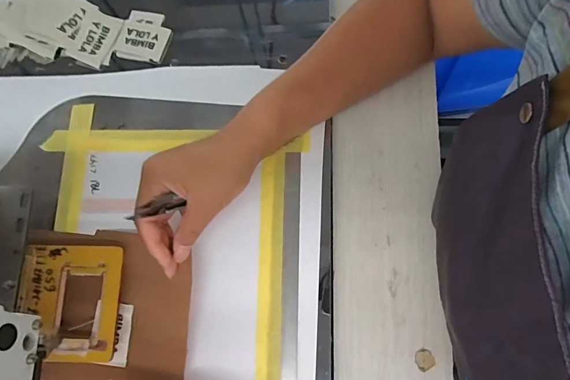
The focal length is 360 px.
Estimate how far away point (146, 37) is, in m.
0.404
